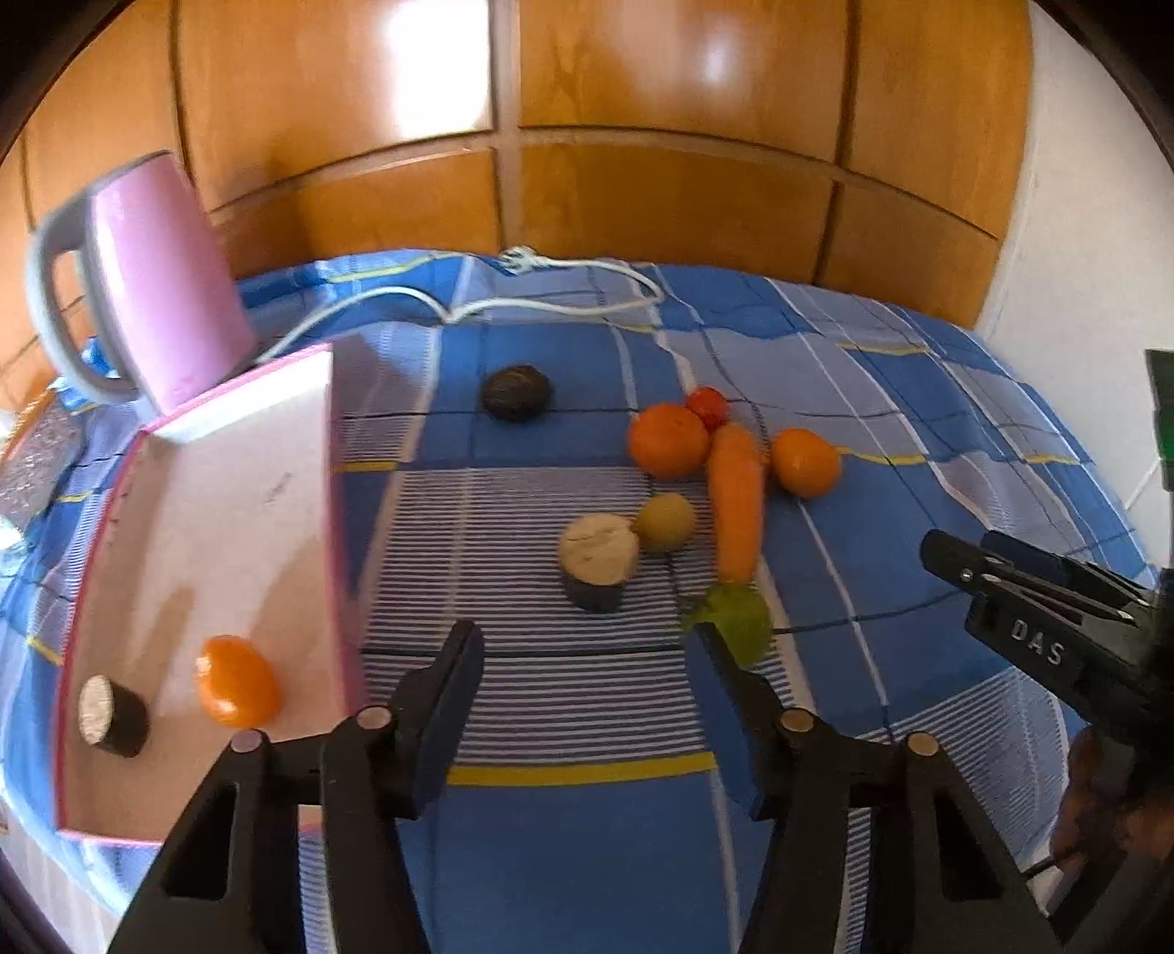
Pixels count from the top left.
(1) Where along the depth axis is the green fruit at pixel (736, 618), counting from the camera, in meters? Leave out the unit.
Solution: 0.146
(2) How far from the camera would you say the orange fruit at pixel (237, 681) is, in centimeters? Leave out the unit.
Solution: 11.7
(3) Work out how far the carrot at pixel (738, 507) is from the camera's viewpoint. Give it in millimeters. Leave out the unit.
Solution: 194
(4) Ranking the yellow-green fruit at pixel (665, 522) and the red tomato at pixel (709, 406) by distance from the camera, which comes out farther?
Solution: red tomato
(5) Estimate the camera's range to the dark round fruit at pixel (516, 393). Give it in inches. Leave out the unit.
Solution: 9.9
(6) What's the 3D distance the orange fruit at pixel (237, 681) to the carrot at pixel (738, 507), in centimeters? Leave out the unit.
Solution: 21.7
